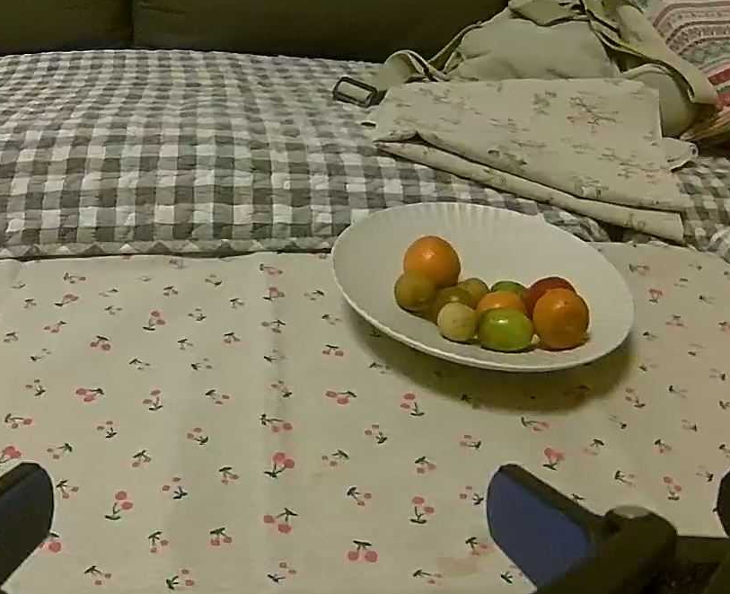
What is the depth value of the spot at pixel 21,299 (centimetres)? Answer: 44.2 centimetres.
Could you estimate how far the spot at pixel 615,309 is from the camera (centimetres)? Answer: 44.2 centimetres.
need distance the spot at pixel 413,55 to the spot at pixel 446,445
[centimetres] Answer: 61.1 centimetres.
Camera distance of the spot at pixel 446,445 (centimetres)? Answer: 36.9 centimetres.
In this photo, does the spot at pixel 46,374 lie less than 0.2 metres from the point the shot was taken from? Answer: No.
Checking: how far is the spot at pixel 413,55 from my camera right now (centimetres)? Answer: 83.3 centimetres.
